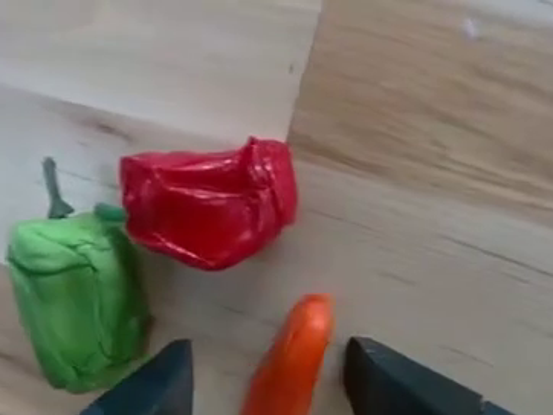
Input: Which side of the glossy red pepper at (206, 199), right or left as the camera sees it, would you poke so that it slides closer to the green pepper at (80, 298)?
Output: Right
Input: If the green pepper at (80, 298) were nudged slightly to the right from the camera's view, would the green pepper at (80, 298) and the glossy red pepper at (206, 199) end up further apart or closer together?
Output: Closer together
